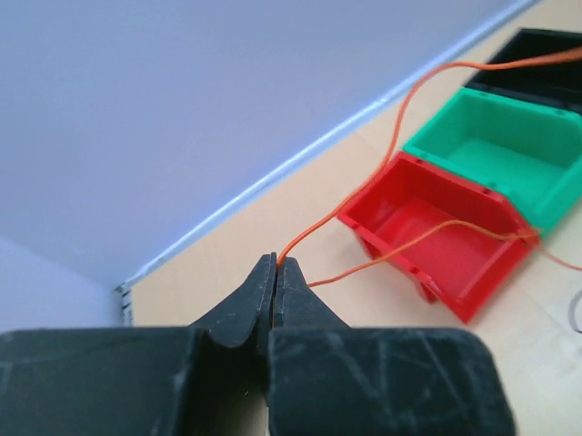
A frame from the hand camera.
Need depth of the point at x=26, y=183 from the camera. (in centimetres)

51.5 centimetres

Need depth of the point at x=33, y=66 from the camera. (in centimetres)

42.9 centimetres

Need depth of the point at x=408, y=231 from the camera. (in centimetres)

46.6 centimetres

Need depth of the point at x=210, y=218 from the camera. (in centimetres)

67.2 centimetres

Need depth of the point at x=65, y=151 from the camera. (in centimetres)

50.6 centimetres

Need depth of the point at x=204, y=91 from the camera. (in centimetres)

52.4 centimetres

